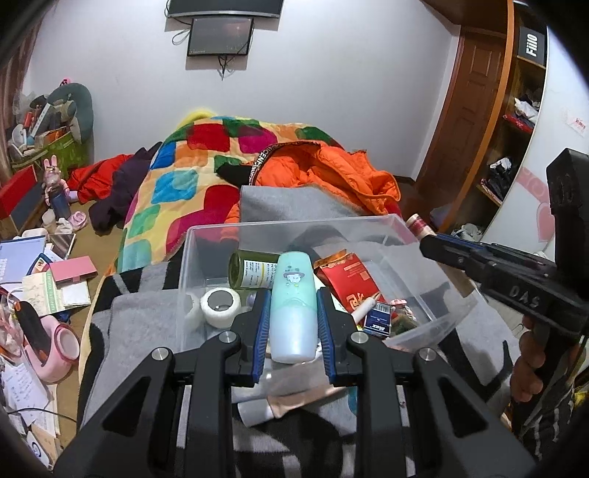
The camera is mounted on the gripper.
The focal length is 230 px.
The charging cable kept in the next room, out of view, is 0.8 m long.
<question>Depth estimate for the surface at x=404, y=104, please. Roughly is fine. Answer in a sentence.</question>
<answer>From the lens, the surface at x=404, y=104 is about 167 cm away.</answer>
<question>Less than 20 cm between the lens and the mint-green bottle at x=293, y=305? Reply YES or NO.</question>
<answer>YES</answer>
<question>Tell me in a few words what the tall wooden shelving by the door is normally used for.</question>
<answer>Storing and displaying belongings</answer>
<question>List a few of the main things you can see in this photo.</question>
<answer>Plastic bin, bottles, orange jacket, colourful blanket, robot grippers, shelves, door</answer>
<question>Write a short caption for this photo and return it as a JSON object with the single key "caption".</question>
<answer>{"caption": "A gripper reaches toward a clear bin of assorted items on a bed in a cluttered room"}</answer>
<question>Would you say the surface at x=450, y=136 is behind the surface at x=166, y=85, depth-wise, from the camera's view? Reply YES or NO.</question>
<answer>YES</answer>
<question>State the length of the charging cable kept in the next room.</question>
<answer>The charging cable is 0.8 m long.</answer>
